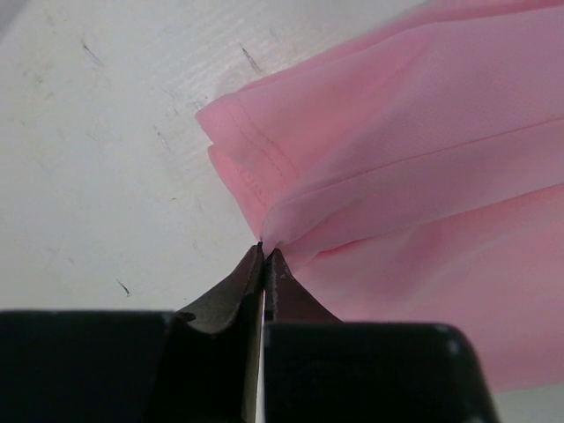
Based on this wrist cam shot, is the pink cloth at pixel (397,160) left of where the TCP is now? no
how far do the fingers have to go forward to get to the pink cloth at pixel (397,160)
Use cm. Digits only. 4.0
